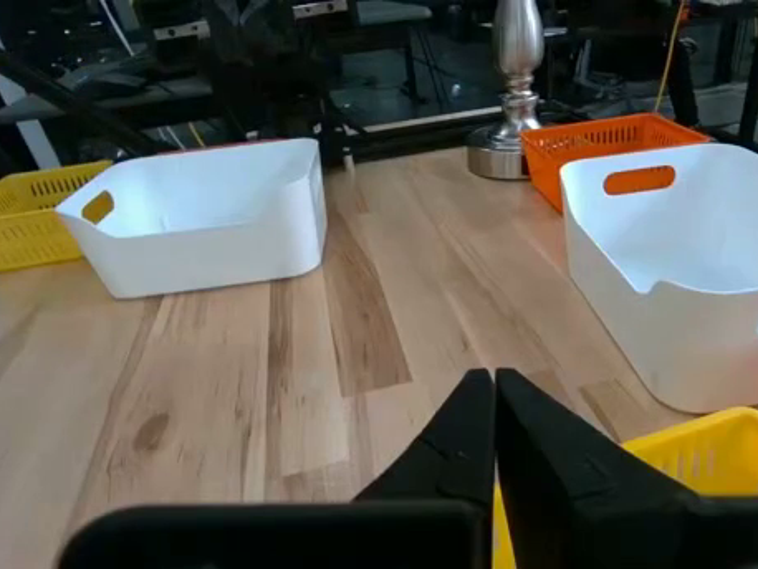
1. Would a move to the left bring the gripper in line with the white basket at [705, 272]? Return a boolean.
false
2. How much more forward travel do the fingers need to be level with the white basket at [705, 272]? Round it.
29 cm ahead.
